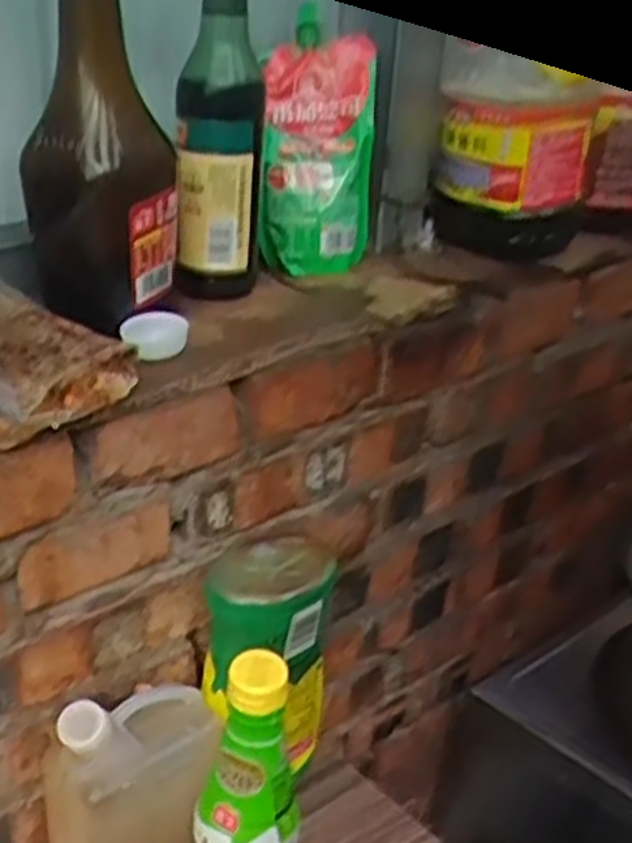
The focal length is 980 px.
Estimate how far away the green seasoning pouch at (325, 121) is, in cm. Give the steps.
Endpoints: (315, 1), (310, 277)
True span ~ 22.1 cm
Apparent span = sqrt((315 - 310)**2 + (277 - 1)**2) = 276 px
Distance from the camera = focal length * true span / apparent span = 980 * 22.1 / 276 = 78.5 cm
